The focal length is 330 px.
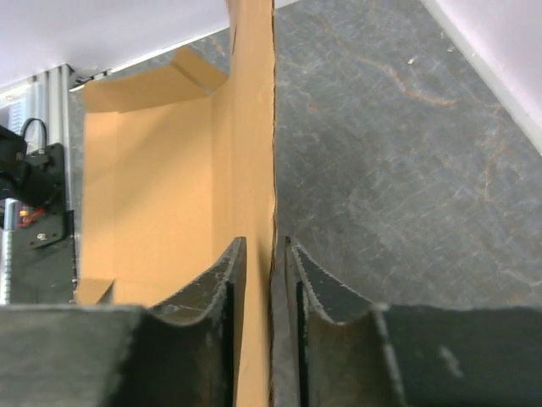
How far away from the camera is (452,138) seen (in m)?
0.486

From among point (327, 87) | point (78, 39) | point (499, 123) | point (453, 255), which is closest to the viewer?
point (453, 255)

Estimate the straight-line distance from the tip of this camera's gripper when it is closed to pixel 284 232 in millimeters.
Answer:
330

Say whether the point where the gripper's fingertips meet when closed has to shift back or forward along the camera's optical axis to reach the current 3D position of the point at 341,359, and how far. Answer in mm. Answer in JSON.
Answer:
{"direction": "back", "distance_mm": 102}

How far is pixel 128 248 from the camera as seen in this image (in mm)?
431

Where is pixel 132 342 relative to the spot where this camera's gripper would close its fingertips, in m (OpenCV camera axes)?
(-0.011, -0.005, -0.118)

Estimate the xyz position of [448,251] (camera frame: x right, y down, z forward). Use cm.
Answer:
(23.3, 6.2, 42.8)

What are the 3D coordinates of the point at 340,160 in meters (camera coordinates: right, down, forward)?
(0.109, -0.066, 0.505)

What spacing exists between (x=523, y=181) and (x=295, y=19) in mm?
482

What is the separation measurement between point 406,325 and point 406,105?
0.555m

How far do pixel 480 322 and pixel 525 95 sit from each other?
1.958 ft

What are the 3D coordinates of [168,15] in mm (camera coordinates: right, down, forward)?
(-209, -388, 676)

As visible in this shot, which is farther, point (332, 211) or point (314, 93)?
point (314, 93)

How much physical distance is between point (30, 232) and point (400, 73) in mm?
669

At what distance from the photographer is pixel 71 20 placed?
2.093 feet

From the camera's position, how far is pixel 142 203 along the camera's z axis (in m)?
0.442

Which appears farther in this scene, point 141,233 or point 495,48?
point 495,48

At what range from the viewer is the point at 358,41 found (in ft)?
1.931

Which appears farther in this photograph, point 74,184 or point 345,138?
point 74,184

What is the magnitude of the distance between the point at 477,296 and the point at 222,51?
58.8 centimetres

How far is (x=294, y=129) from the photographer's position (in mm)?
542

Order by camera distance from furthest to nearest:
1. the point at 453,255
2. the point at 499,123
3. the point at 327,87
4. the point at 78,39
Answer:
the point at 78,39
the point at 327,87
the point at 499,123
the point at 453,255

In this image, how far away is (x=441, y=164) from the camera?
47.4 cm

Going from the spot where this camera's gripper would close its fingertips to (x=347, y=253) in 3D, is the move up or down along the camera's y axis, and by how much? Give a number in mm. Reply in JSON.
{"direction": "down", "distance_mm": 48}

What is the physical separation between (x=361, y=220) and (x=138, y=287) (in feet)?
1.008

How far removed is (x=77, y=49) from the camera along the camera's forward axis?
2.266 feet

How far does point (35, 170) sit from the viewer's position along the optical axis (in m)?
0.531
